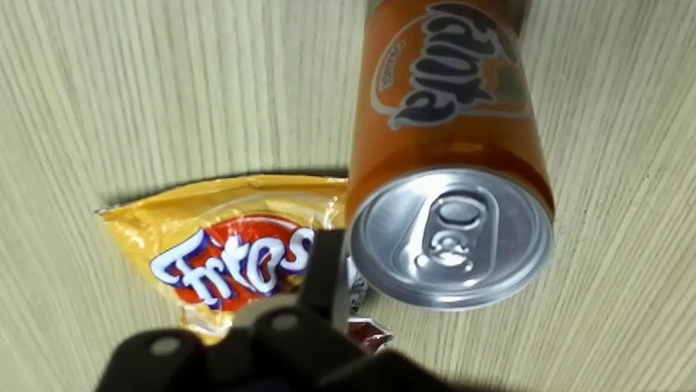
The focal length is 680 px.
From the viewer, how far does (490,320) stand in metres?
0.358

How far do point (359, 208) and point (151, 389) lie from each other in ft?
0.273

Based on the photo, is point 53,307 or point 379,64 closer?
point 379,64

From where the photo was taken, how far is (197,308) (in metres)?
0.344

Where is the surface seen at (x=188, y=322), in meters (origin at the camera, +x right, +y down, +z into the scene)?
(-0.080, 0.064, 0.352)

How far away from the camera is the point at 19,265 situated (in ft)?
1.175

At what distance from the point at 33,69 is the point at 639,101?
0.239 metres

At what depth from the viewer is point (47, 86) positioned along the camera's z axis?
0.281 m

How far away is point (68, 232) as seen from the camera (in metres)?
0.339

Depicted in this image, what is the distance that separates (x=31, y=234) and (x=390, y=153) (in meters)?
0.236

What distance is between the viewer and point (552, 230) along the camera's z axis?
0.174m

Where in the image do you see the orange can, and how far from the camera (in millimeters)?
[441,82], 188 millimeters

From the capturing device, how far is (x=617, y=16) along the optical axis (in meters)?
0.239

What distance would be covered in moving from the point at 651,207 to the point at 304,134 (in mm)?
159

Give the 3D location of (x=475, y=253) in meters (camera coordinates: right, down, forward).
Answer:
(0.034, 0.015, 0.180)

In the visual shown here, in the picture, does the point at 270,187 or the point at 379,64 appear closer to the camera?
the point at 379,64

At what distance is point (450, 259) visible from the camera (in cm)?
18.1

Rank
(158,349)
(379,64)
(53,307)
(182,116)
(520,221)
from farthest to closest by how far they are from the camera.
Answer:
(53,307) > (182,116) > (379,64) > (520,221) > (158,349)
